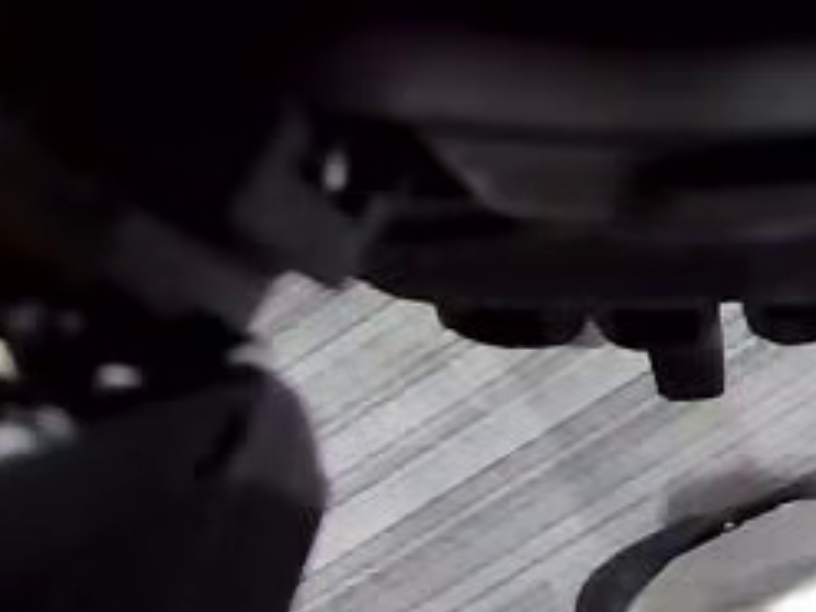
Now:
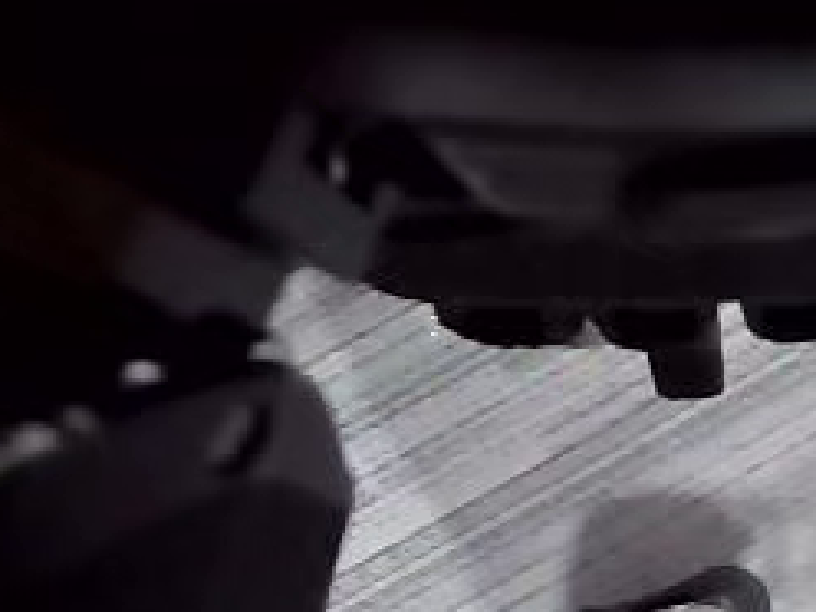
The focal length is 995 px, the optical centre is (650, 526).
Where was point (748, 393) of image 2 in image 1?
out of view
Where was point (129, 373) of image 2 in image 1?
on the gripper
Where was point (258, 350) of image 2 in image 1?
on the gripper
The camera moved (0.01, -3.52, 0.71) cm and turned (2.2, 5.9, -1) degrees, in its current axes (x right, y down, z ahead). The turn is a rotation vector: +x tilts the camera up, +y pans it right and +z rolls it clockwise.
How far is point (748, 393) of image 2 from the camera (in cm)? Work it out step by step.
In image 1: out of view, so can't triangulate
Estimated depth ≈ 63.5 cm
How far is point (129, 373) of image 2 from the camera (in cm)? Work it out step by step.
In image 1: it moves with the camera, so can't triangulate
Estimated depth ≈ 5.5 cm
